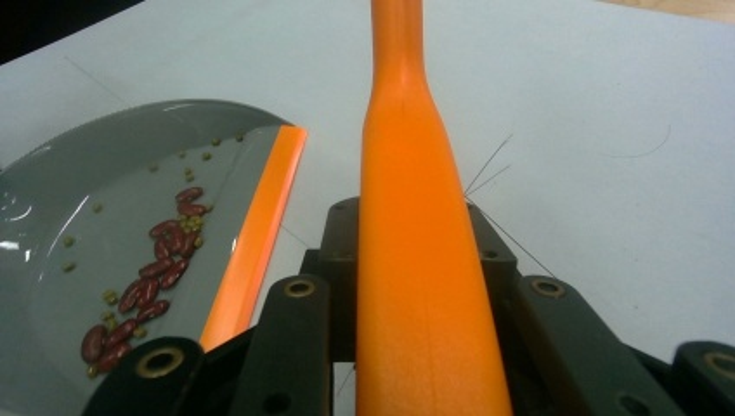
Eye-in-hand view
please estimate depth for the orange handle at pixel (420, 260)
(Unit: millimeters)

Around 74 millimetres.

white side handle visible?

Nope.

Estimate how far the spot at pixel (439, 52) lies from the dustpan at pixel (96, 208) in the physical scene. (Unit: millimeters)

Close to 251 millimetres.

